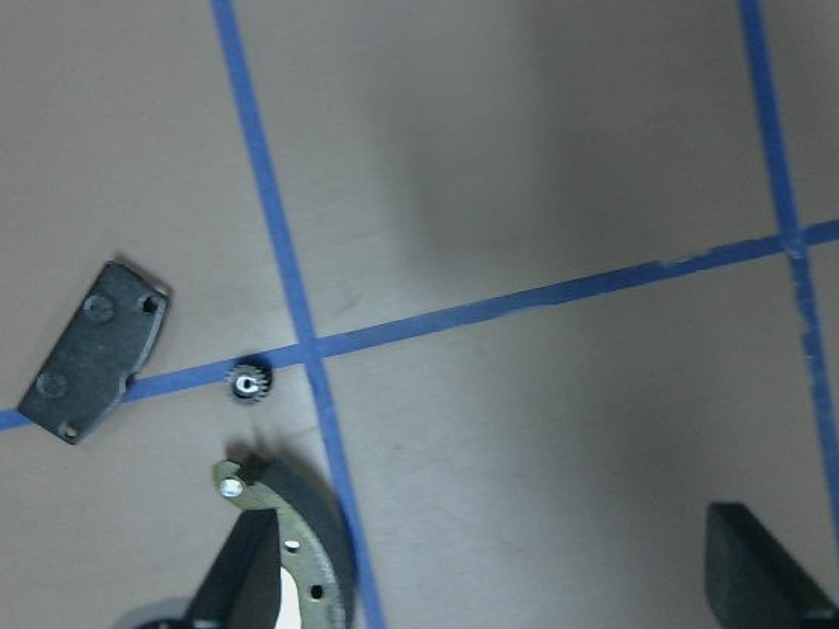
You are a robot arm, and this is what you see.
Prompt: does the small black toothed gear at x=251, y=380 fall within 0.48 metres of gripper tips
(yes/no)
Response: yes

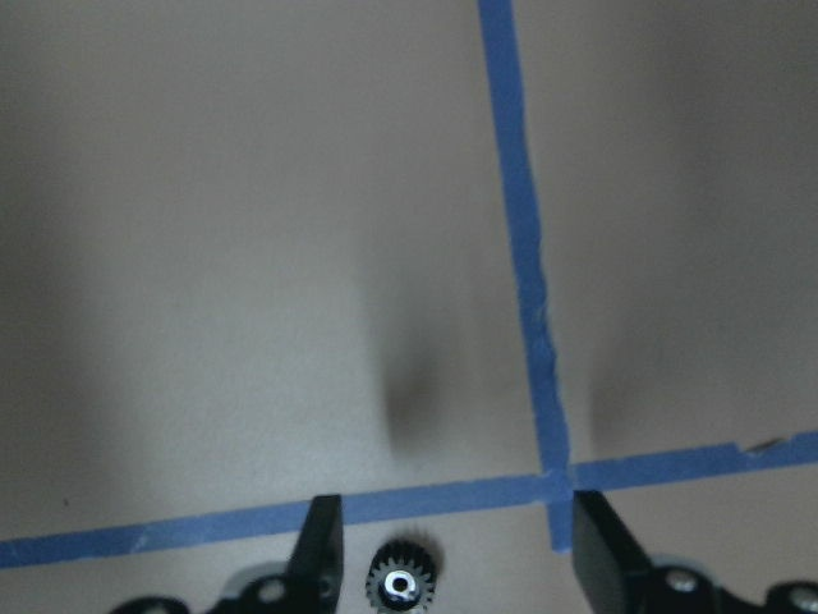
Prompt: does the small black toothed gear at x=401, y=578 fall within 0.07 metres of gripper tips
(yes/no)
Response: yes

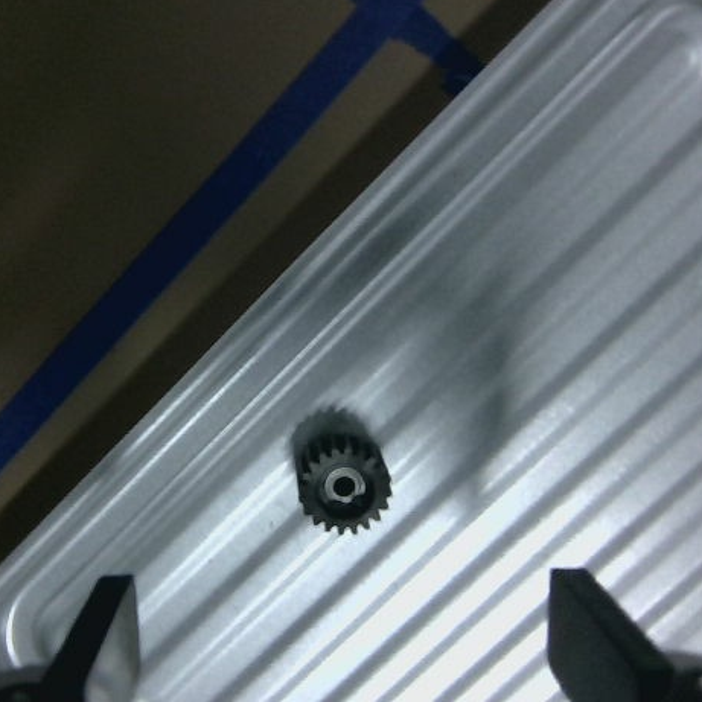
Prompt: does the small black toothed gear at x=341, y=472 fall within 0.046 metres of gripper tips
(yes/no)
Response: yes

